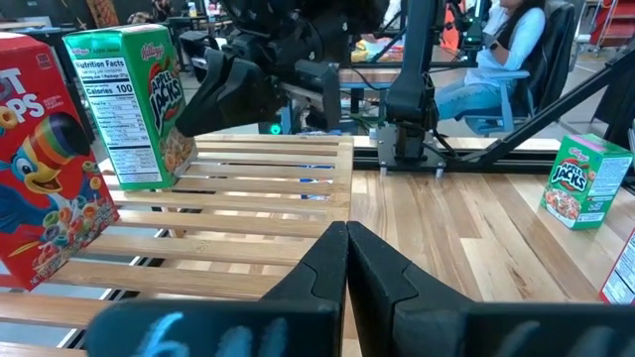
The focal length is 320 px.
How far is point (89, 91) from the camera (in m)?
0.23
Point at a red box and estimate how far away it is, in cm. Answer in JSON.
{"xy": [58, 209], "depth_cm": 18.8}
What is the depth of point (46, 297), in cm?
17.4
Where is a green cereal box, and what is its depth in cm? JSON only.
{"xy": [591, 164], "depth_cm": 42.8}
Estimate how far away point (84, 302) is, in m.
0.17
